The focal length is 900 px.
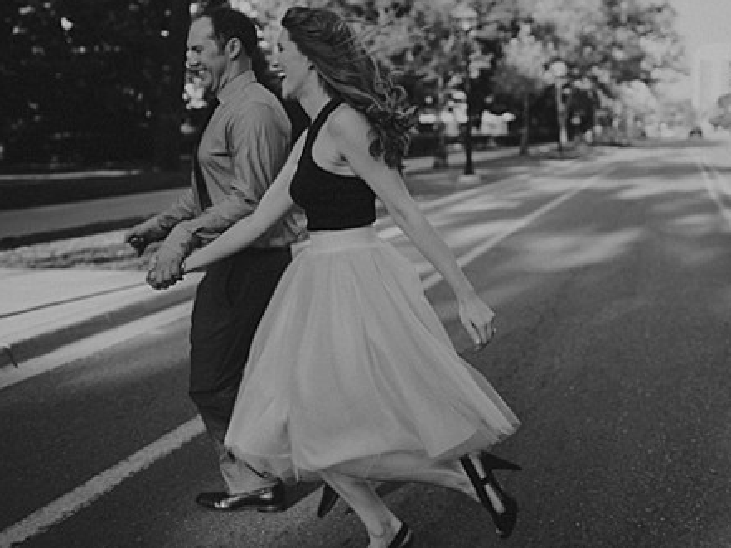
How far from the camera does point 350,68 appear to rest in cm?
320

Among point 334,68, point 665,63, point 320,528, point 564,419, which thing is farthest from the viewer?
point 665,63

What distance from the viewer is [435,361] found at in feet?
10.5

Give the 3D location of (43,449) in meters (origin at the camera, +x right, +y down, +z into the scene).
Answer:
(-1.66, 0.90, 4.85)

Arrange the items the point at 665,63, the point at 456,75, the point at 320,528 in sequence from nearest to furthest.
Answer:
the point at 320,528
the point at 456,75
the point at 665,63

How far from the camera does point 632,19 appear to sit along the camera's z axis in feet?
181

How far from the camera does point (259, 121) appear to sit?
373cm

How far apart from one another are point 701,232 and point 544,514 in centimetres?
1049

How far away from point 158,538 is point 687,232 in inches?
443

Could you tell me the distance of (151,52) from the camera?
3792 centimetres

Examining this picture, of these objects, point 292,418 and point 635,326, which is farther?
point 635,326

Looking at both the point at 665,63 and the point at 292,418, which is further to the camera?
the point at 665,63

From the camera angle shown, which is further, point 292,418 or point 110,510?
point 110,510

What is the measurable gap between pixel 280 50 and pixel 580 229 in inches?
444

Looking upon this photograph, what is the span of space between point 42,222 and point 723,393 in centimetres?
1264

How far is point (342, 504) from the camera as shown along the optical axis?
412cm

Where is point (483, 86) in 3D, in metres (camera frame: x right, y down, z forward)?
(6.40, -10.18, 48.17)

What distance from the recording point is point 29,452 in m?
4.81

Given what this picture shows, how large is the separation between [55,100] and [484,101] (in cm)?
2352

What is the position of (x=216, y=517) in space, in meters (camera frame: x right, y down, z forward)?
(-0.63, 1.03, 3.95)

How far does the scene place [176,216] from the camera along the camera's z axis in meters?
4.02

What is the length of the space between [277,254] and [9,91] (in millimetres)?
36877

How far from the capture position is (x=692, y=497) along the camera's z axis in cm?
394
